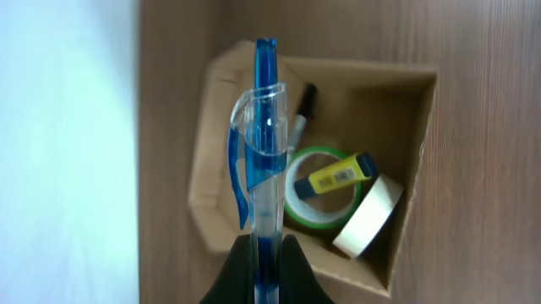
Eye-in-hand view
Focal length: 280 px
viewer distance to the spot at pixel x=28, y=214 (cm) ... 32.8
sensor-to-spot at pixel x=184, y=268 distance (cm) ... 43.0
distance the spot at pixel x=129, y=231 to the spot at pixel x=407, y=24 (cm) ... 50.5
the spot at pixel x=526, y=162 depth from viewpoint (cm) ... 27.2
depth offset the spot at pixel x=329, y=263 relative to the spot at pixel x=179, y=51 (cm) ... -15.9
